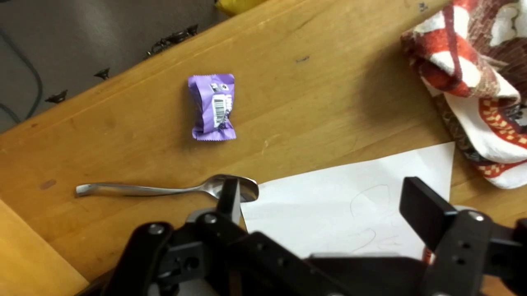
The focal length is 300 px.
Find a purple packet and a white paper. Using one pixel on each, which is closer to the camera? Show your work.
Purple packet: pixel (211, 87), depth ≈ 29.7 cm
White paper: pixel (324, 211), depth ≈ 40.5 cm
Depths: 29.7 < 40.5
Answer: purple packet
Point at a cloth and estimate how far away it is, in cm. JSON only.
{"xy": [465, 47], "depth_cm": 26.5}
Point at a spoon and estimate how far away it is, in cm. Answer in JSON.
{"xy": [107, 189], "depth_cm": 35.0}
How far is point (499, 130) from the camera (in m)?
0.35
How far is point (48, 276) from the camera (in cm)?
36.5
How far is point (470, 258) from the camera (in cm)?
8.6
